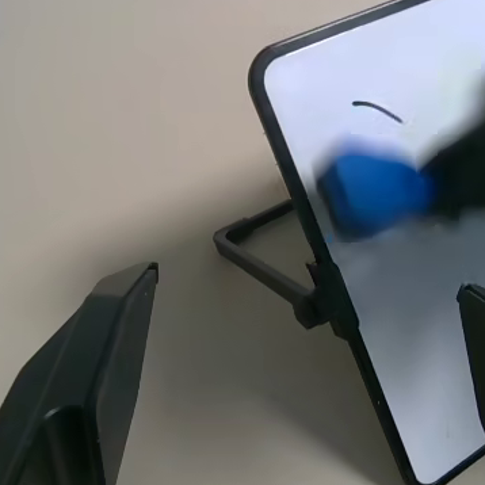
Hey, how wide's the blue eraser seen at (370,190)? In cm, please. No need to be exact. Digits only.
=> 4
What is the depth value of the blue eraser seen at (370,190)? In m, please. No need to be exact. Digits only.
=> 0.20
